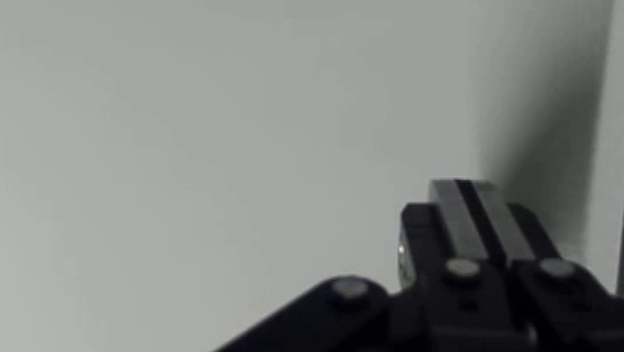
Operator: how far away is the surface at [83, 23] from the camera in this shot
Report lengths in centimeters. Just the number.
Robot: 63
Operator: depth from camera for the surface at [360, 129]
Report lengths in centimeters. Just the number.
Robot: 58
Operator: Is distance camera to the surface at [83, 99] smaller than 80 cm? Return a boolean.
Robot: True
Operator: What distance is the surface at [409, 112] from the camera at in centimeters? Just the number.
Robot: 58
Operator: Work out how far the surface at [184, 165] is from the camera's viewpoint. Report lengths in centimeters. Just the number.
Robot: 58
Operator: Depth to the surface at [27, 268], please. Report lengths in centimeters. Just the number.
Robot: 56
